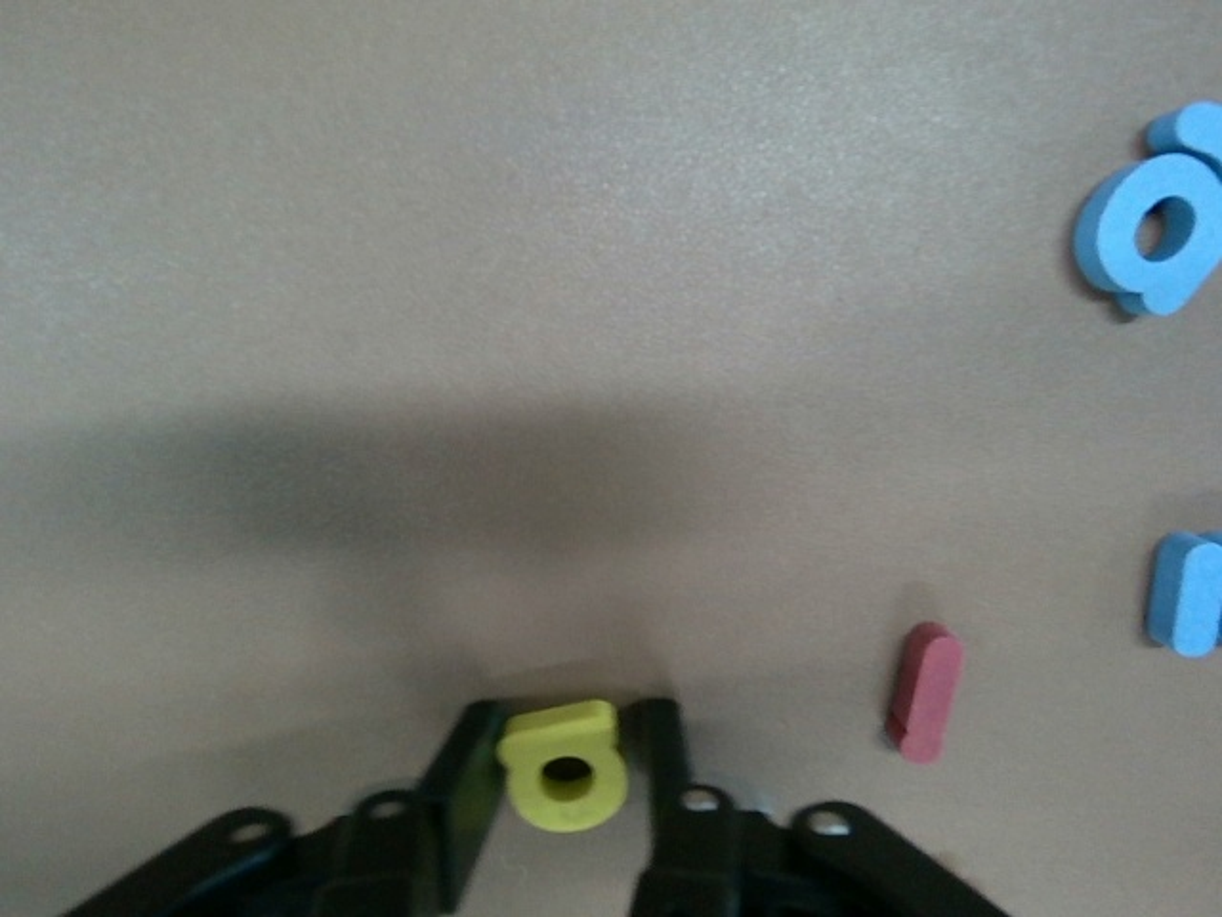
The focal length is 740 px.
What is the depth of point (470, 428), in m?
0.141
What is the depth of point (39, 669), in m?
0.149
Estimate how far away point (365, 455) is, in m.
0.141
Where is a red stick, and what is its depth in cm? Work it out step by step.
Pixel: (925, 688)
Edges: (893, 684), (954, 700)
Span in pixels = sqrt((954 - 893)^2 + (700 - 684)^2) = 63 px
Physical span: about 1.2 cm
Depth = focal length * physical span / span in pixels = 740 * 1.2 / 63 = 14.1 cm
